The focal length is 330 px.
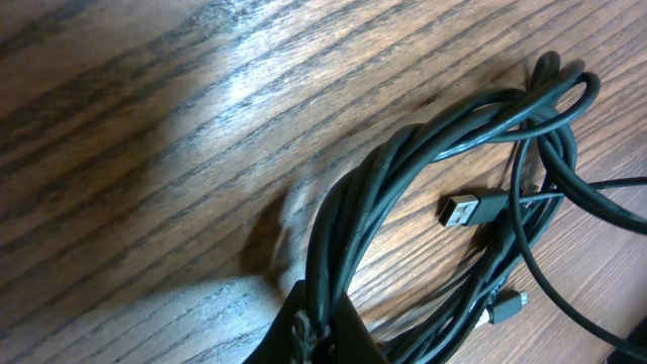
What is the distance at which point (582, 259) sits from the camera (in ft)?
0.75

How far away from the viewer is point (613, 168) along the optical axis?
0.20m

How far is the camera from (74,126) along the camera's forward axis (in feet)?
0.21

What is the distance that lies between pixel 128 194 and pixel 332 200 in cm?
4.9

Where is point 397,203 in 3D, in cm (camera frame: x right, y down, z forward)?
(2.6, 0.7, 11.8)

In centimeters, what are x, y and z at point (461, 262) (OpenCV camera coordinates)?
(6.4, 3.7, 15.2)

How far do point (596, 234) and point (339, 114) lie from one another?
23.2 centimetres

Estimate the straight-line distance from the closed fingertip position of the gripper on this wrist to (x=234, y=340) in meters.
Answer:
0.03

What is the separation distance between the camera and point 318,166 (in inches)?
3.81

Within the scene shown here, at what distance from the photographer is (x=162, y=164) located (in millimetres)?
76

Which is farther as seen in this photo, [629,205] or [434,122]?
[629,205]

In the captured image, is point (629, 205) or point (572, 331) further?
point (572, 331)

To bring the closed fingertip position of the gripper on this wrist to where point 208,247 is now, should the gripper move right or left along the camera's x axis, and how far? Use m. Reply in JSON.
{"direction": "left", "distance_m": 0.030}

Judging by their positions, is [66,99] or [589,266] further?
[589,266]

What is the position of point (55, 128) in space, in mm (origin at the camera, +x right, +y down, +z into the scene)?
(-53, -11, 64)

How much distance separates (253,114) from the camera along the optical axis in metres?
0.08

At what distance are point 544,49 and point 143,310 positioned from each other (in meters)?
0.17

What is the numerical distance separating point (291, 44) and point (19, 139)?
2.34 inches

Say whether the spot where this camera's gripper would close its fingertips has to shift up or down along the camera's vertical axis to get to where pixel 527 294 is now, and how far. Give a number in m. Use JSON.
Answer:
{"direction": "down", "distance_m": 0.036}

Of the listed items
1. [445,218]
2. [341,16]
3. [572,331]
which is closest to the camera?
[341,16]

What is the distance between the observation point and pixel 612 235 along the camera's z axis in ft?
0.79

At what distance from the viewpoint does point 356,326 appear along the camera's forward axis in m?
0.07

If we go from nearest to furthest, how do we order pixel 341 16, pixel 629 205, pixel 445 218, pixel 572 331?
pixel 341 16 < pixel 445 218 < pixel 629 205 < pixel 572 331

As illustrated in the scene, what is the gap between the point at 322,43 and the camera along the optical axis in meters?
0.09

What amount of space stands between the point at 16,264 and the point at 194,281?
1.48 inches

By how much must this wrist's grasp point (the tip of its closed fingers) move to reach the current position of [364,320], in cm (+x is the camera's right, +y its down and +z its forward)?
(1.7, 2.2, 3.7)

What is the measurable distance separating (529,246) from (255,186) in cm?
14.0
